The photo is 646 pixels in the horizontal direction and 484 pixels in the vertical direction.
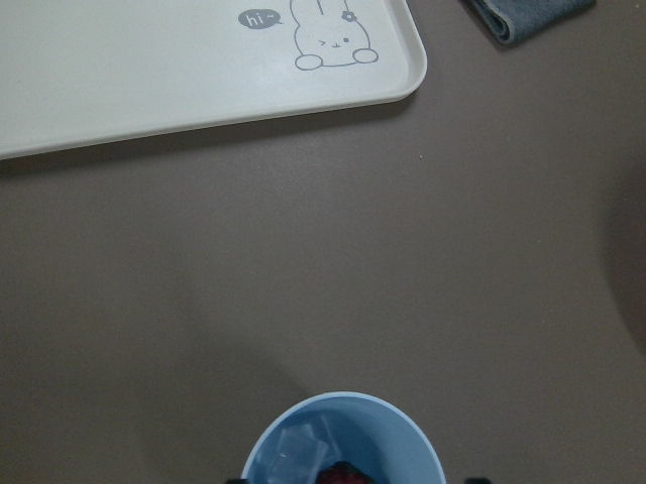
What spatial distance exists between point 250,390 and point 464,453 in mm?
124

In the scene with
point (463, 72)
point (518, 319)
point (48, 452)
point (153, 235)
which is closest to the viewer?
point (48, 452)

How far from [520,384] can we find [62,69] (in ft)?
1.08

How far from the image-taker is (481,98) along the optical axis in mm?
337

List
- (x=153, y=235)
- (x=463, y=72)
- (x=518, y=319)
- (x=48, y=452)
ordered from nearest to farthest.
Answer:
1. (x=48, y=452)
2. (x=153, y=235)
3. (x=518, y=319)
4. (x=463, y=72)

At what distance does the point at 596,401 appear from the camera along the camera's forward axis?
28.6 cm

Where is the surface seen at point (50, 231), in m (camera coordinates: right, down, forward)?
(-0.144, -0.007, 0.248)

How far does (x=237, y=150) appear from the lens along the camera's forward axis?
0.28m

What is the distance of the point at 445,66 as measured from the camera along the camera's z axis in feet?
1.11

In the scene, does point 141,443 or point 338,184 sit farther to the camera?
point 338,184

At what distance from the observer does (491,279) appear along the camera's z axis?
0.29 meters

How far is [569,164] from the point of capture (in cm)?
33.6

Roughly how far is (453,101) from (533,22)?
3.87 inches

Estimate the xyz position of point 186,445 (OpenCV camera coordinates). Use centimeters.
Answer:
(-6.8, 9.9, 23.2)

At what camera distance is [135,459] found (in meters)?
0.23

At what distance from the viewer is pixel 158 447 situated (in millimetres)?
229

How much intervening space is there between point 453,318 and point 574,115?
0.19 m

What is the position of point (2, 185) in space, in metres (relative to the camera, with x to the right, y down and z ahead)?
(-0.172, -0.032, 0.250)

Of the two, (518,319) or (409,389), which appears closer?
(409,389)

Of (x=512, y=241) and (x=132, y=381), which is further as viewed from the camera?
(x=512, y=241)

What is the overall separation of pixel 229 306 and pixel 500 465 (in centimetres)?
17.5

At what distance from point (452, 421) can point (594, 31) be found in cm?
33.5

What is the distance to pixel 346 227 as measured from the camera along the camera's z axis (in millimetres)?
285
